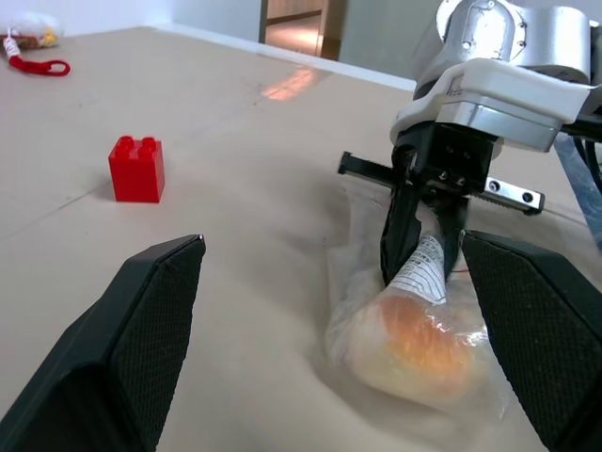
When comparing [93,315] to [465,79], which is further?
[465,79]

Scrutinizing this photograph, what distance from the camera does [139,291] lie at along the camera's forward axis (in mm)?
67

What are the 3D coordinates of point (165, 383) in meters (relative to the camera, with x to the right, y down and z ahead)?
(-0.027, 0.031, 0.073)

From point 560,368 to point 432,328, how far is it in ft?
0.319

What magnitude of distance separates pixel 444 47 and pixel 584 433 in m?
0.201

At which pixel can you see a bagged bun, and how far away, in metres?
[414,338], 0.159 metres

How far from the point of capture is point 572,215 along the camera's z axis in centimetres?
35.5

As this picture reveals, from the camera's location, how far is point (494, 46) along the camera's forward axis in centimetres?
19.9

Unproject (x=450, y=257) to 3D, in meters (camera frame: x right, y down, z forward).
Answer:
(0.077, 0.016, 0.192)

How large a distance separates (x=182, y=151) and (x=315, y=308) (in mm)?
213

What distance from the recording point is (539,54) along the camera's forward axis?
20.0cm

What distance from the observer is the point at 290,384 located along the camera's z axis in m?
0.175

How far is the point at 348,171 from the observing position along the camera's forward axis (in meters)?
0.242

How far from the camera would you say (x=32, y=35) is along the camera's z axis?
1.727 feet

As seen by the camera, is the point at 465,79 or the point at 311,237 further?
the point at 311,237

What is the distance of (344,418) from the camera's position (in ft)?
0.540

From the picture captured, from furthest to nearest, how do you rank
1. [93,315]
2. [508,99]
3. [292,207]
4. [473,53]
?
[292,207]
[473,53]
[508,99]
[93,315]

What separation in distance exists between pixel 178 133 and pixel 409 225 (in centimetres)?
27.3
